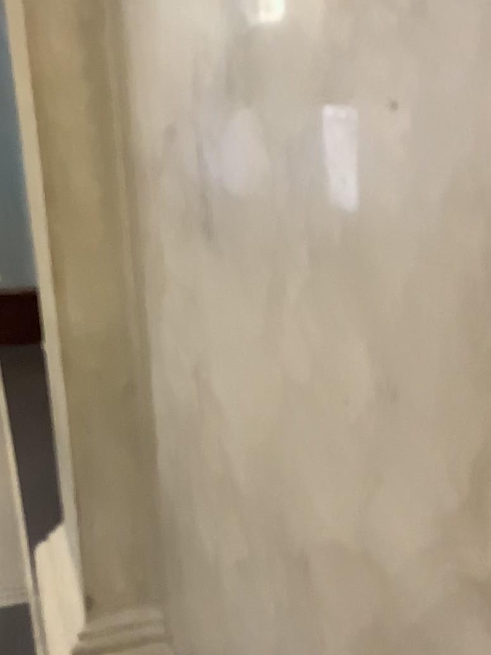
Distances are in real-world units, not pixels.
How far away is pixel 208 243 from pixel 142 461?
941 millimetres

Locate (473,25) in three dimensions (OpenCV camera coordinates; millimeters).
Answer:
(146, -193, 645)

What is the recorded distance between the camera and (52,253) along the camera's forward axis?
2.09 metres

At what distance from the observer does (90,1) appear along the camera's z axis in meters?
2.01

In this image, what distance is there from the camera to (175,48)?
146 cm

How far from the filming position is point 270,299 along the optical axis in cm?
116

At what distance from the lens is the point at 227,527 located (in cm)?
149

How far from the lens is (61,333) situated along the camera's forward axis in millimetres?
2143

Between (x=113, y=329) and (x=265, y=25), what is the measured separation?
119 centimetres

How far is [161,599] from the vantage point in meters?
2.24

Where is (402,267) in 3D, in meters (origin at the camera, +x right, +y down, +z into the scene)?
(0.12, -0.05, 0.80)

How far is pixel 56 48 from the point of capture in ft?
6.61

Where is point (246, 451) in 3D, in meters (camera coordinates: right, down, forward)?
(0.00, 0.16, 1.33)

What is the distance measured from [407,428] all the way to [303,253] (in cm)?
27

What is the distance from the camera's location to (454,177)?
696 mm
